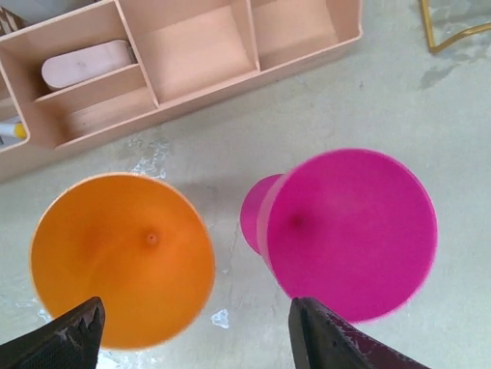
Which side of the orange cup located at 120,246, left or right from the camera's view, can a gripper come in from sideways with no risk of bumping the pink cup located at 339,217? left
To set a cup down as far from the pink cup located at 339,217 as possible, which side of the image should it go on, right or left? left
